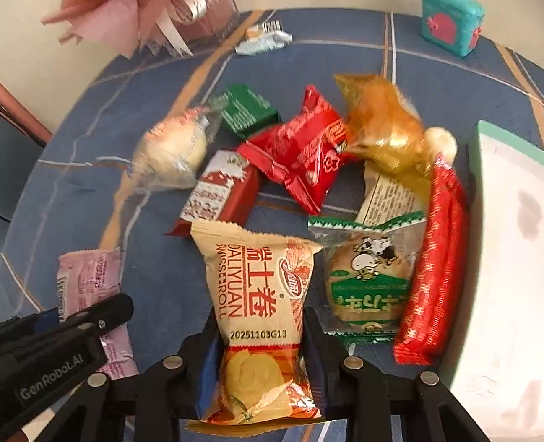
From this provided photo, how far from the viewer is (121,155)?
0.269 meters

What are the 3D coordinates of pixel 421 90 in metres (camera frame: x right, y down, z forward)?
(0.151, -0.135, 0.205)

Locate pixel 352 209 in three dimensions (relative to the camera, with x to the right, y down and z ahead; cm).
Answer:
(5.7, -0.9, 17.8)

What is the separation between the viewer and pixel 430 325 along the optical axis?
0.110 meters

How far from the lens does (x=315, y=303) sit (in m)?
0.158

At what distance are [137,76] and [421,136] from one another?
45.4cm

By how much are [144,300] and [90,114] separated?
40.1 centimetres

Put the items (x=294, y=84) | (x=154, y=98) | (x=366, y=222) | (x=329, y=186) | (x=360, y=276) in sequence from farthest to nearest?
(x=154, y=98)
(x=294, y=84)
(x=329, y=186)
(x=366, y=222)
(x=360, y=276)

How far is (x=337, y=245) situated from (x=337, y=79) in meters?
0.143

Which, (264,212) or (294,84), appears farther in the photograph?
(294,84)

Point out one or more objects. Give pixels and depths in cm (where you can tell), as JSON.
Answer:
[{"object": "green packet", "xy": [246, 110], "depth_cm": 20.8}, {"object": "beige Swiss-roll packet", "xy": [259, 299], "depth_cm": 9.4}, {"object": "clear-wrapped bun", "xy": [171, 148]}, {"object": "small white-green packet", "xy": [263, 39], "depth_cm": 26.5}, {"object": "green-and-clear cake packet", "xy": [368, 282]}, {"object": "teal box", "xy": [450, 20]}]

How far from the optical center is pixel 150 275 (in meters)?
0.194

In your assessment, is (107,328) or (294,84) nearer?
(107,328)

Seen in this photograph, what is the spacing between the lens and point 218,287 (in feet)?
0.314

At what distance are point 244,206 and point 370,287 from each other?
103mm

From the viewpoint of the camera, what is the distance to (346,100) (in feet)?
0.579

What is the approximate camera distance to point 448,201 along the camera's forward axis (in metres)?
0.132

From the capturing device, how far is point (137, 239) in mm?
211
